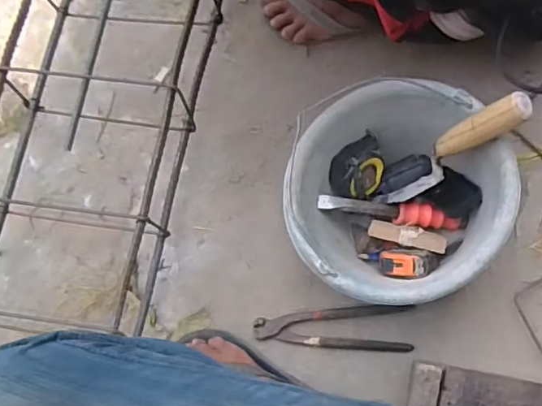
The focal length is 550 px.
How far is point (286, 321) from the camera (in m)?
0.762
